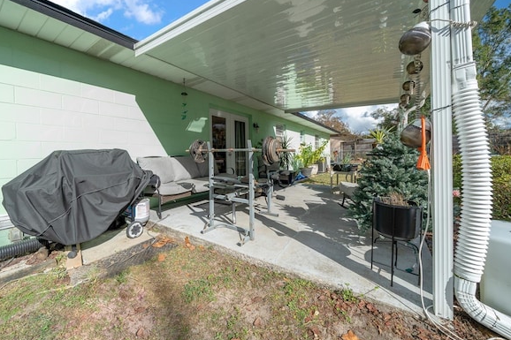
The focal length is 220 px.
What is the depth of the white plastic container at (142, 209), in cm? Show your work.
Edge pixels: (144, 198), (143, 224)
Real span ≈ 39.4 cm
Span in the image = √((144 - 143)² + (224 - 198)²) = 26 px
Distance from the camera = focal length × real span / span in the image = 220 × 39.4 / 26 = 333.4 cm
